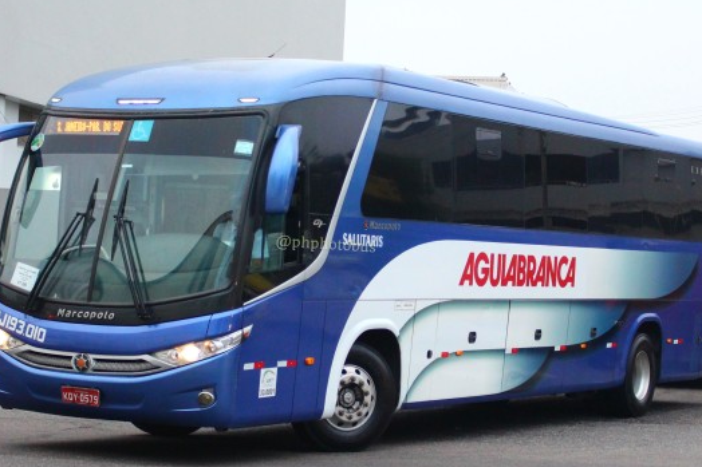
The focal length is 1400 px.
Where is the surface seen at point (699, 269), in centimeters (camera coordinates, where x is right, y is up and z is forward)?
(478, -50, 1920)

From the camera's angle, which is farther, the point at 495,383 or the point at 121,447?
the point at 495,383

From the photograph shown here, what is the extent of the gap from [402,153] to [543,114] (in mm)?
3219

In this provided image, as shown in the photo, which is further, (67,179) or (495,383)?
(495,383)

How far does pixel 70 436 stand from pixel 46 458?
2.29 metres

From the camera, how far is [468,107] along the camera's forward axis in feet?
47.2

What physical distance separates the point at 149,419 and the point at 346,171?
286cm

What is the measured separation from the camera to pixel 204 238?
1129 centimetres

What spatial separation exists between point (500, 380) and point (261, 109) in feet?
15.8

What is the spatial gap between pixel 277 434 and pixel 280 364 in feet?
9.17

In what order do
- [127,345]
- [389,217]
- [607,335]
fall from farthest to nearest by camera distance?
[607,335] → [389,217] → [127,345]

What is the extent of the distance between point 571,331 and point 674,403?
17.8 feet

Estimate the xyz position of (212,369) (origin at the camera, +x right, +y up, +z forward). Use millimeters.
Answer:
(-1096, -1080, 11065)

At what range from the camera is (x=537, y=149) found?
15617 mm

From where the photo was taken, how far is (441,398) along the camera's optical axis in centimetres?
1397

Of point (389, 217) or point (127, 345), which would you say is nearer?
point (127, 345)

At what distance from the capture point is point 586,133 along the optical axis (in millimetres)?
16750

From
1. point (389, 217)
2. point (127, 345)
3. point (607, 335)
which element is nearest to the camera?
point (127, 345)

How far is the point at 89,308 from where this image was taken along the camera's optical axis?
36.9ft

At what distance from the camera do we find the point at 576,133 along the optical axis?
650 inches

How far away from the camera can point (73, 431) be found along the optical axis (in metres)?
14.1

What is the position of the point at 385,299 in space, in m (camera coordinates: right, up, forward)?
(0.32, -0.61, 13.03)

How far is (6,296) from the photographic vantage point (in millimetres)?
11825
